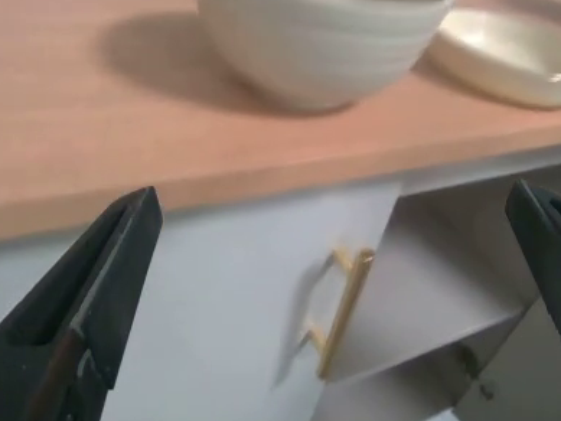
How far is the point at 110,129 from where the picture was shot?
194mm

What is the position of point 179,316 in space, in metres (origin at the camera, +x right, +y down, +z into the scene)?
(-0.057, 0.060, 0.270)

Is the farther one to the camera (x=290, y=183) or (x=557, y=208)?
(x=290, y=183)

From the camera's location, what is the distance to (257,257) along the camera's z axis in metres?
0.27

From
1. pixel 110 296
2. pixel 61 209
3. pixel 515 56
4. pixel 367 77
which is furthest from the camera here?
pixel 515 56

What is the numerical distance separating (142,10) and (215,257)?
0.20 metres

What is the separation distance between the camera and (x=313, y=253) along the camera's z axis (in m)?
0.29

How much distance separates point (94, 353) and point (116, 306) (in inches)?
0.57

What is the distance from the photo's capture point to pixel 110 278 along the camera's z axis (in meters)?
0.10

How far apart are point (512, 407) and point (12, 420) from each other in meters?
0.81

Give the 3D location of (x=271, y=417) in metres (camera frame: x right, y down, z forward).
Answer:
(-0.008, 0.200, 0.449)

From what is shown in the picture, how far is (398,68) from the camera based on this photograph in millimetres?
233

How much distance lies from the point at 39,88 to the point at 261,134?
10.1 centimetres

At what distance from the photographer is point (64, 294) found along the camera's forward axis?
0.296ft

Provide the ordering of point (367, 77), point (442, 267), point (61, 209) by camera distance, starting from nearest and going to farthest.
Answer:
point (61, 209), point (367, 77), point (442, 267)

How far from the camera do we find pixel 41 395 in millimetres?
69

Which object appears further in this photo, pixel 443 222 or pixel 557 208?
pixel 443 222

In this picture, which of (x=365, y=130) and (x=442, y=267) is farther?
(x=442, y=267)

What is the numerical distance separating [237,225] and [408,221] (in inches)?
23.74

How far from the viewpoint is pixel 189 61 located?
271mm

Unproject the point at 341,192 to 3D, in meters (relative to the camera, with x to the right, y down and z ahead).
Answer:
(0.034, -0.010, 0.260)

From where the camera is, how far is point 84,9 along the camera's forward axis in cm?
31.8

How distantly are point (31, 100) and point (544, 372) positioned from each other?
0.72 meters
